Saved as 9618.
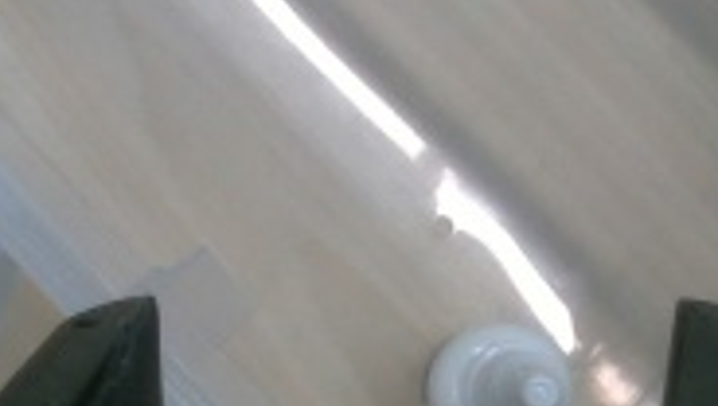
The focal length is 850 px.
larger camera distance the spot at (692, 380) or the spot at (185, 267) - the spot at (185, 267)
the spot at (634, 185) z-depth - 0.25 meters
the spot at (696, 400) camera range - 0.09 meters
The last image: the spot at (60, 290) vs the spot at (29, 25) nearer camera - the spot at (60, 290)
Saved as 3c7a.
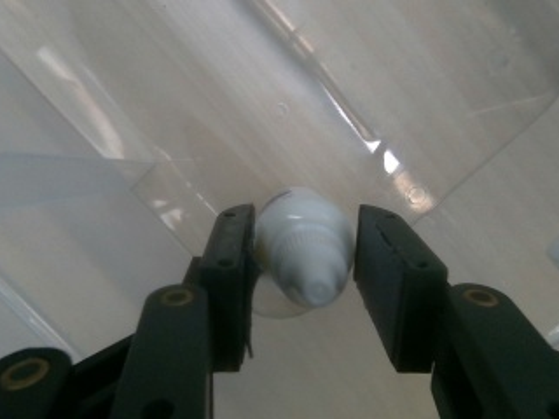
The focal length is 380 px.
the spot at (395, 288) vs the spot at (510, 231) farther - the spot at (510, 231)
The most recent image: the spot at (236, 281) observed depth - 0.07 meters
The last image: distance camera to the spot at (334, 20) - 0.15 meters
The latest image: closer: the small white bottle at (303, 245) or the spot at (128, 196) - the small white bottle at (303, 245)
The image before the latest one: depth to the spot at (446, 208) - 0.24 meters
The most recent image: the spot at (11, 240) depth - 0.16 meters
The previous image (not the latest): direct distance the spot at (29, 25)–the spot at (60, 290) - 0.14 meters
